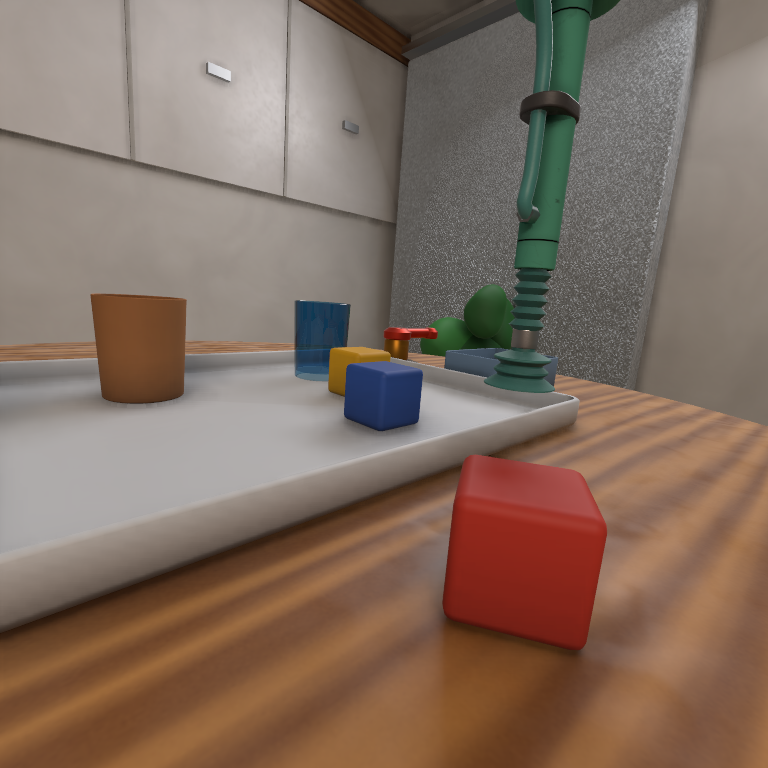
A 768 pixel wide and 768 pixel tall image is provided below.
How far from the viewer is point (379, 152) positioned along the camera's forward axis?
2605 mm

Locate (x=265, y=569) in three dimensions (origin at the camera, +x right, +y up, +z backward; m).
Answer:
(-0.049, -0.077, -0.181)

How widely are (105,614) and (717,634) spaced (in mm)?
222

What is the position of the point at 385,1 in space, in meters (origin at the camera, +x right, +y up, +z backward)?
(0.008, 2.013, -2.283)

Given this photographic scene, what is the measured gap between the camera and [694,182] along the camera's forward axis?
1.663m

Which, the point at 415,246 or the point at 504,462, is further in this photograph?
the point at 415,246

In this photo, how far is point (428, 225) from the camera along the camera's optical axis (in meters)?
2.451

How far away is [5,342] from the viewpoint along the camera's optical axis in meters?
1.618

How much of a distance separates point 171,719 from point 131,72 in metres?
2.245

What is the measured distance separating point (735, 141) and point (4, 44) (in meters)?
2.550

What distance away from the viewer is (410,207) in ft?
8.316

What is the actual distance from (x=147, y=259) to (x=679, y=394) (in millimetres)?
2307

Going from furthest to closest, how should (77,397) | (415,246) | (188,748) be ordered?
(415,246) → (77,397) → (188,748)

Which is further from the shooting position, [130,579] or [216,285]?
[216,285]

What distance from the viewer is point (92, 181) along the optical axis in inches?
67.14

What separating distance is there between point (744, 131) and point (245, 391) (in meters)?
2.016

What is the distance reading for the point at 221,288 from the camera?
2.138m

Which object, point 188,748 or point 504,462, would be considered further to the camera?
point 504,462

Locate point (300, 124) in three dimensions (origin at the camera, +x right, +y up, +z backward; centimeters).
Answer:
(-42.8, 133.0, -222.3)

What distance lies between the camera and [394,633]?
0.151m

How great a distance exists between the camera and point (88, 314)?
5.840 ft

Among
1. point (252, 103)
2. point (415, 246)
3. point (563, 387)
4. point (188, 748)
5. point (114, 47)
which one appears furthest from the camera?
point (415, 246)

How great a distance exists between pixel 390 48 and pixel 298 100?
29.66 inches
